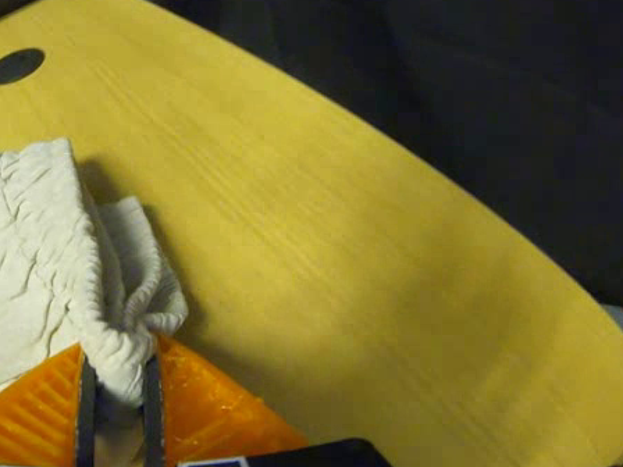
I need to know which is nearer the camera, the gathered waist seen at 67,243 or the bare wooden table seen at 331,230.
the gathered waist
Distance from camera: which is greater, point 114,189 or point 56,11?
point 56,11
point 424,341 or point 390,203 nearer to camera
point 424,341
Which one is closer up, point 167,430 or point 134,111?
point 167,430
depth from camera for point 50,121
approximately 25.4 cm
